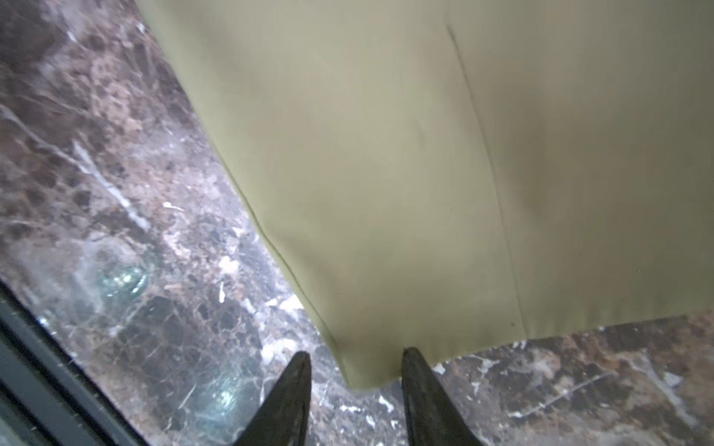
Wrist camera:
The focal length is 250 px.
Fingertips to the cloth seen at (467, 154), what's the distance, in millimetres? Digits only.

86

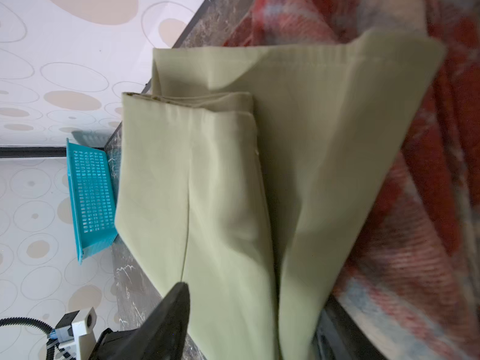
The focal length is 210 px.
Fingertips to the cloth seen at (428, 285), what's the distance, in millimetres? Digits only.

73

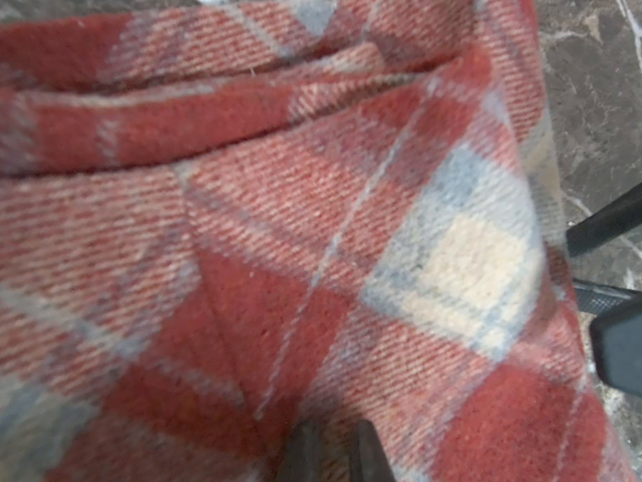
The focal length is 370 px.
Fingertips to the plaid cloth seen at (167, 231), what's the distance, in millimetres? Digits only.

64

